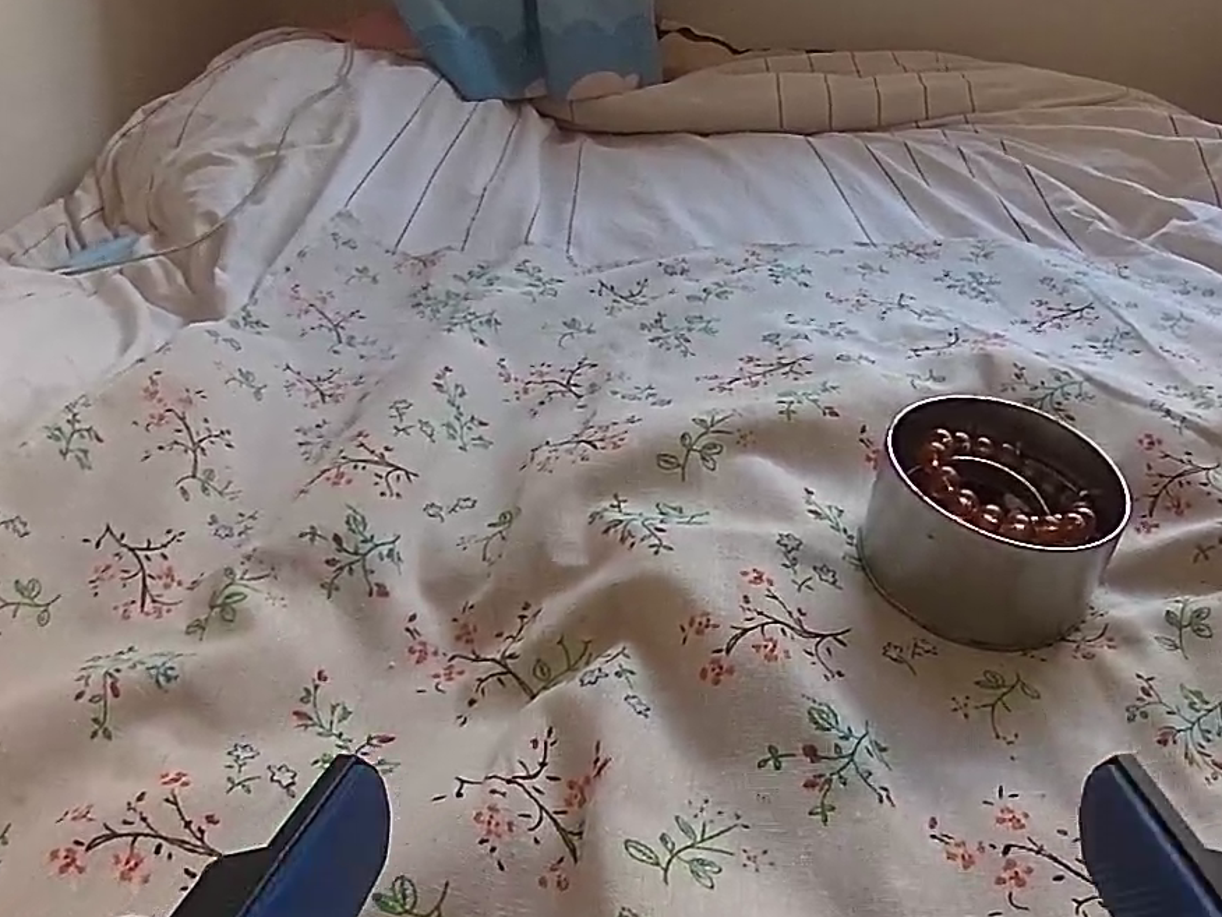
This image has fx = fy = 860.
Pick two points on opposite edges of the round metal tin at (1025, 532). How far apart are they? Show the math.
Actual span ≈ 9.1 cm
Opposite edges: (871, 492), (1113, 555)
Span in pixels = √((1113 - 871)² + (555 - 492)²) = 250 px
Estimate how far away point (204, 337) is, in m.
0.406
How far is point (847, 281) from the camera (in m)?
0.569
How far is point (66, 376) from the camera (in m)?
0.323
